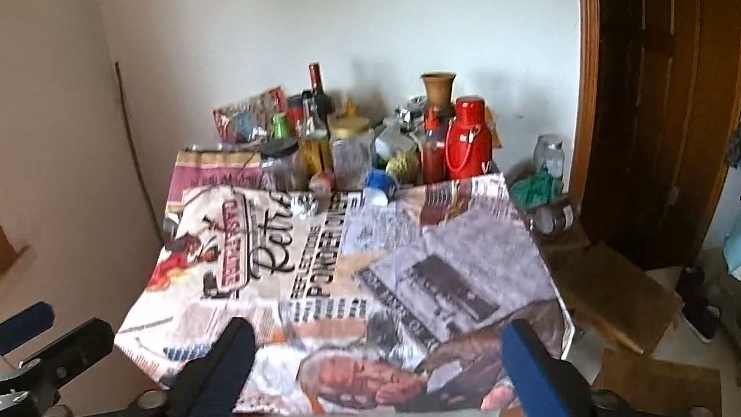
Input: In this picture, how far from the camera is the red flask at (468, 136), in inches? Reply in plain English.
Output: 28.7 in, roughly.
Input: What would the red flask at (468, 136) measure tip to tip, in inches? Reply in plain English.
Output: around 6.7 in
